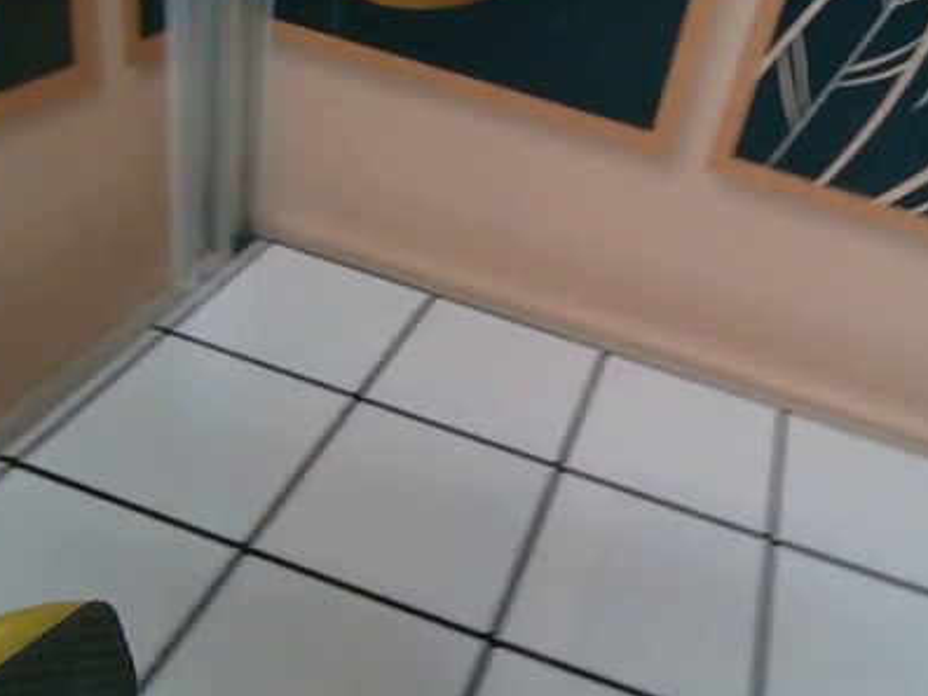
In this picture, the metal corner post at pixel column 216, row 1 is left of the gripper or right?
left
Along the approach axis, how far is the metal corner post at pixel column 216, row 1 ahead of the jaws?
41.1 cm
